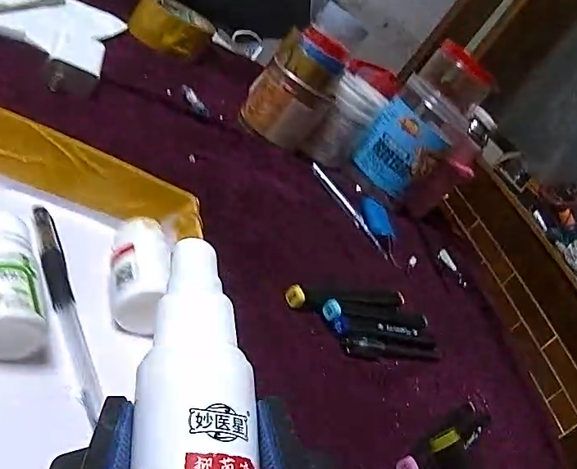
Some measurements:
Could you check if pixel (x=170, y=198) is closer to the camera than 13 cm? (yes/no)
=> no
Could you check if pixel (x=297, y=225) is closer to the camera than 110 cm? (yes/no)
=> yes
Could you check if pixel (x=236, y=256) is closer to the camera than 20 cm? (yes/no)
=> no
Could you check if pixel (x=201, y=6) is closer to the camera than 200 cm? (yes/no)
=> yes
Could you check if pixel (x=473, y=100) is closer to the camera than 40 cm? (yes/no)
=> no
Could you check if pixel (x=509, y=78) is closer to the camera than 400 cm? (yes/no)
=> yes
